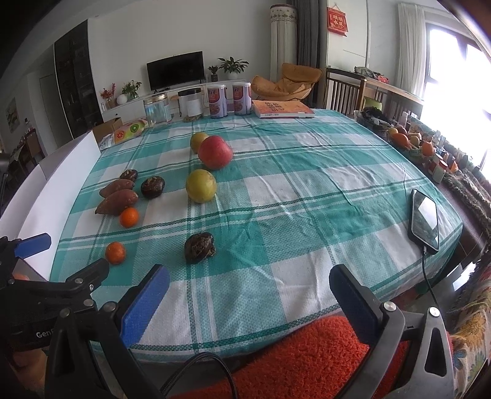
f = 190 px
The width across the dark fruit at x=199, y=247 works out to 4 cm.
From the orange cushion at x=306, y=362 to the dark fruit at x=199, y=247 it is 16 cm.
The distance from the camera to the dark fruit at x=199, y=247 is 20 cm.
